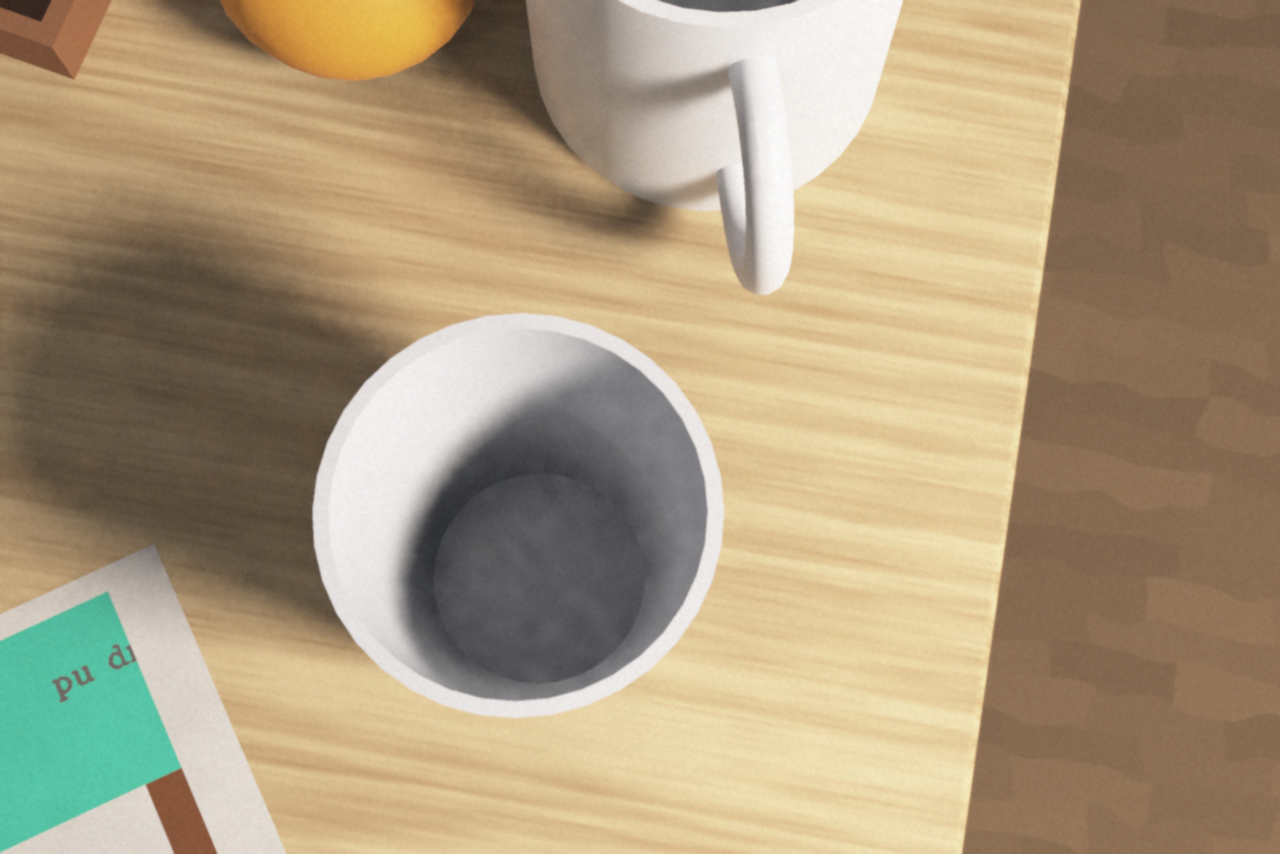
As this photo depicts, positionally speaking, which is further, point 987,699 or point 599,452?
point 987,699

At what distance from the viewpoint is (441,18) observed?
1.488 ft

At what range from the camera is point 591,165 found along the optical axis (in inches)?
18.94

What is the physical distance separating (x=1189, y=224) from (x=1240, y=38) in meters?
0.14

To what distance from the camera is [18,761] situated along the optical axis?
1.479 feet

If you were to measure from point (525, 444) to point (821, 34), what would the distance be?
114 mm

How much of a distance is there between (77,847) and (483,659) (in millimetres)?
100

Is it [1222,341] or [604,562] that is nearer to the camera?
[604,562]

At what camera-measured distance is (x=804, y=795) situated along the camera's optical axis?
0.45 meters

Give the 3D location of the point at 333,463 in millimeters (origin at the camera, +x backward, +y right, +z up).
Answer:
(-379, -58, -7)

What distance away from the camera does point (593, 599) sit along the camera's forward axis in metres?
0.46

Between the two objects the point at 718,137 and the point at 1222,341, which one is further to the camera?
the point at 1222,341

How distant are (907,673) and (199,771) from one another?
0.16 meters

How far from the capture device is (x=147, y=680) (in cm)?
45.5

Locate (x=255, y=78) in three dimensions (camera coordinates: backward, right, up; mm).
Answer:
(-489, -94, 85)

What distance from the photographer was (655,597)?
431mm

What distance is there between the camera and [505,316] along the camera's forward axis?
386mm

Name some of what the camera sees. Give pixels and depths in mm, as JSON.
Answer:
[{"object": "cup", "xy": [518, 515], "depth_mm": 460}]
